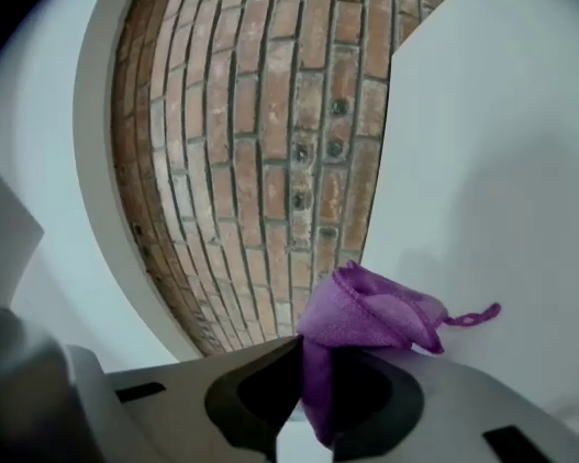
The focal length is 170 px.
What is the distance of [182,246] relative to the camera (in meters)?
0.455

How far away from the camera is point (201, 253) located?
0.453m

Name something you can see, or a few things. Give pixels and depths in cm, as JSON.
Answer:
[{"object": "purple cloth", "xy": [370, 312], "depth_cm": 7.3}]

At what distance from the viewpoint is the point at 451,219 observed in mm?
119

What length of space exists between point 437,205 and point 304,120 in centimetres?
26.7

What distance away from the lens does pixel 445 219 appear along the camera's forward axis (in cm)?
12.8

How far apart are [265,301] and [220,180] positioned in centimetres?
35.7

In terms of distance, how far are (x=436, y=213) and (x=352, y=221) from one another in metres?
0.202

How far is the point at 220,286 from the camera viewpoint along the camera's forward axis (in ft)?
1.617

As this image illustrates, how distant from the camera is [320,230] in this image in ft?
1.195

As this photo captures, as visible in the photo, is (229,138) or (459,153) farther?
(229,138)

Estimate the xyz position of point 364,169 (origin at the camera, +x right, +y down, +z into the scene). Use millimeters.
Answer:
(142, -125, 297)

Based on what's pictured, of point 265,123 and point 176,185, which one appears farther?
point 176,185

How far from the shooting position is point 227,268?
1.493ft

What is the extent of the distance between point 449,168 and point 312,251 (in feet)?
1.025

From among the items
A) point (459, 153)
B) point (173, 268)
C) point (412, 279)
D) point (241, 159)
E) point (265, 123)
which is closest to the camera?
point (459, 153)

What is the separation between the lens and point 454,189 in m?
0.115

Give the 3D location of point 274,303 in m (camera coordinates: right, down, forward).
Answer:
(-0.052, 0.220, 0.483)
